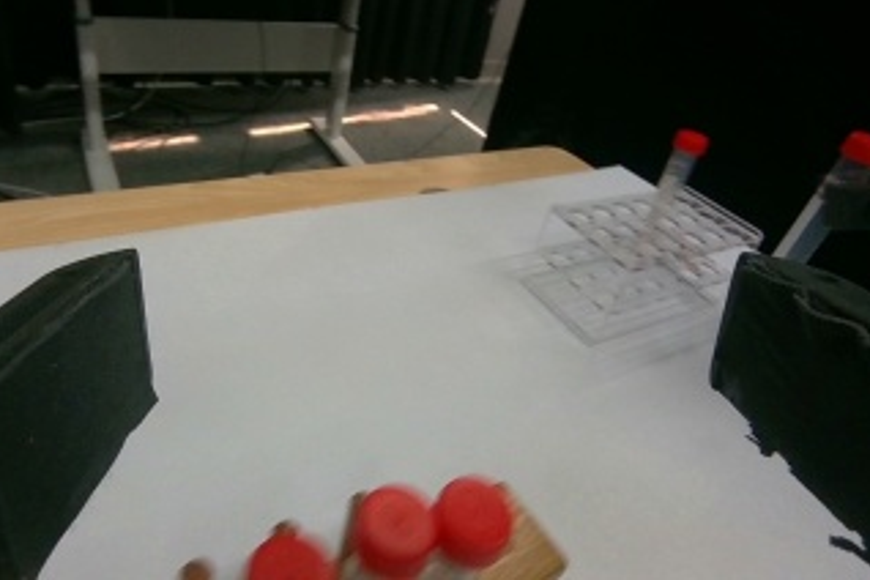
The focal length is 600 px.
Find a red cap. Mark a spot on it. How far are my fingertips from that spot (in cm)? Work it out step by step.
Where the fingertips would meet: at (425, 292), depth ≈ 11.4 cm
Red cap: at (474, 515), depth ≈ 15.3 cm
Forward = object depth - fingertip depth = 15.3 - 11.4 = 3.9 cm
Right of the fingertips ≈ 1.6 cm
Down from the fingertips ≈ 6.0 cm
Total distance = √(forward² + right² + down²) = √(3.9² + 1.6² + 6.0²) = 7.3 cm
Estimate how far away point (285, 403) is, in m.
0.338
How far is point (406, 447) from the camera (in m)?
0.328
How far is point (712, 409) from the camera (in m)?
0.393
